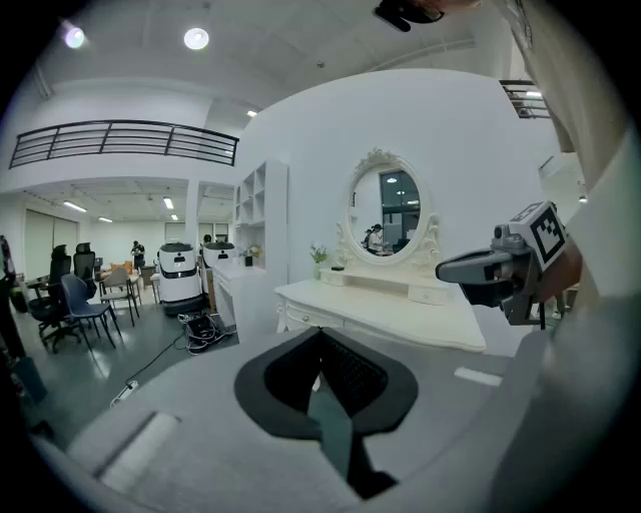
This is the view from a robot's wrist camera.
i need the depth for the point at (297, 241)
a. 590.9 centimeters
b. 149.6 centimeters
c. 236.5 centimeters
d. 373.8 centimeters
b
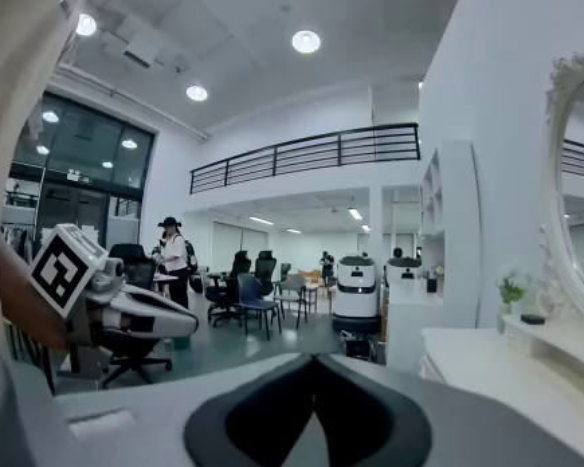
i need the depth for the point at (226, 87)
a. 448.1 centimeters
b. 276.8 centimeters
a
